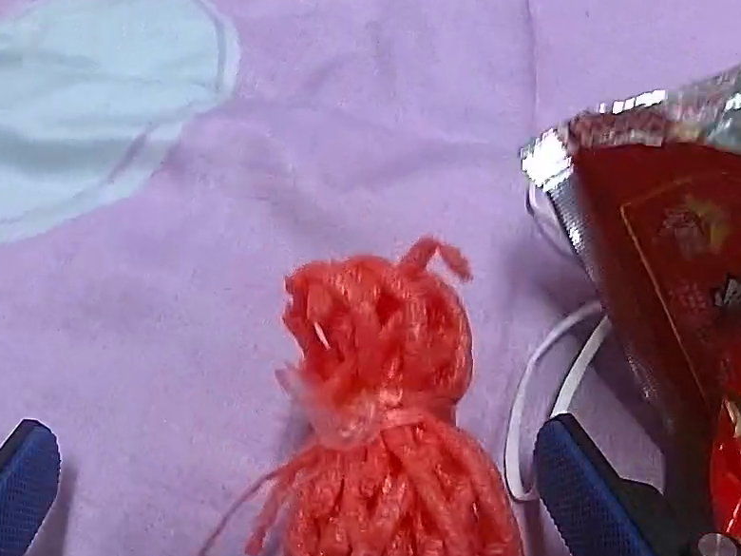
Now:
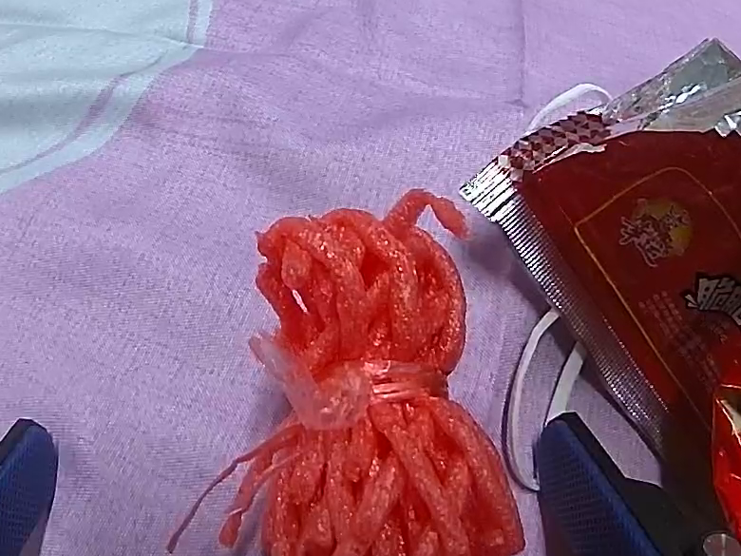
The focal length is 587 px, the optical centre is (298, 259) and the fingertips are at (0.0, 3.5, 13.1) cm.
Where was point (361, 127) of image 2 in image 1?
[379, 174]
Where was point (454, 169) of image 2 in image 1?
[465, 214]
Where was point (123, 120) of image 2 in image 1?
[156, 164]
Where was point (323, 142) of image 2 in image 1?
[343, 188]
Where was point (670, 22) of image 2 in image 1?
[679, 60]
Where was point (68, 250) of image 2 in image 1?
[105, 287]
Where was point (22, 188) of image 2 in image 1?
[61, 227]
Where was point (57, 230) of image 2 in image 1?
[94, 268]
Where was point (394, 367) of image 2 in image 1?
[405, 395]
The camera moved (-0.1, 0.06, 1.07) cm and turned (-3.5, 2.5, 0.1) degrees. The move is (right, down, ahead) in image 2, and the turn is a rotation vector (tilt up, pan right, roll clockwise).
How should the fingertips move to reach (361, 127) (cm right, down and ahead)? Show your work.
Same point in image 1: (379, 174)
Lens distortion: small
Without the rotation = (379, 174) rotated by (3.5, -2.5, -0.1) degrees = (354, 137)
Disparity in y = 137 - 127 = 10 px
Pixels from centre = 137 - 259 = -122 px
Depth = (focal length · move down - pixels from centre · move ahead) / disparity = (587 · 0.06 - (-122) · 1.07) / 10 = (35.22 - (-130.54)) / 10 = 165.76 / 10 = 16.6 cm
Right of the camera = (x - centre x) · depth / focal length = (361 - 298) · 16.6 / 587 = 1.8 cm
Down from the camera = (y - centre y) · depth / focal length = (127 - 259) · 16.6 / 587 = -3.7 cm
From the fingertips = (right, down, depth) - fingertips = (1.8, -3.7, 16.6) - (0.0, 3.5, 13.1) = (1.8, -7.2, 3.5) cm
Between the fingers? no
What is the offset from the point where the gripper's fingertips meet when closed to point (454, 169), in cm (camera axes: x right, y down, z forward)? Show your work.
Same point in image 1: (465, 214)
Lens distortion: too large to triangulate
Depth by eye ≈ 14.9 cm
Right of the camera ≈ 4.1 cm
Down from the camera ≈ -2.4 cm
From the fingertips = (right, down, depth) - fingertips = (4.1, -2.4, 14.9) - (0.0, 3.5, 13.1) = (4.1, -5.9, 1.8) cm
Between the fingers? no
